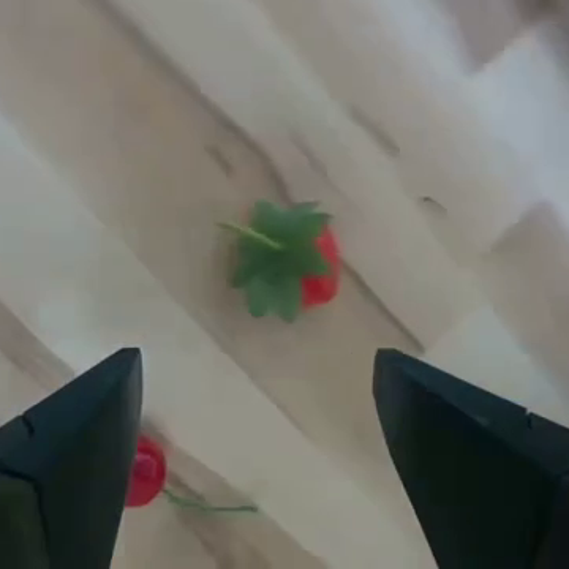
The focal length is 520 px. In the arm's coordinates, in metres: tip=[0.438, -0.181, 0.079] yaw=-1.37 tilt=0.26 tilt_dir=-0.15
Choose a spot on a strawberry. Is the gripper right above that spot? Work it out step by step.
Strawberry: at (286, 271)
Where the gripper would land: (235, 312)
Offset right in the image ≈ 0.019 m
Offset up in the image ≈ 0.014 m
Image right, in the arm's axes = (cos(yaw), sin(yaw)) = (cos(-1.37), sin(-1.37)) = (0.199, -0.980)
Image up, in the arm's axes = (-sin(yaw), cos(yaw)) = (0.980, 0.199)
Move = offset right × image right + offset up × image up = 0.019 × (0.199, -0.980) + 0.014 × (0.980, 0.199) = (0.018, -0.016) m
Target = tip + move = (0.438, -0.181) + (0.018, -0.016) = (0.456, -0.197) m
Distance to move = √(0.018² + (-0.016)²) = 0.024 m
Lined up (within 0.02 m)? 0.024 ≥ 0.02, so no
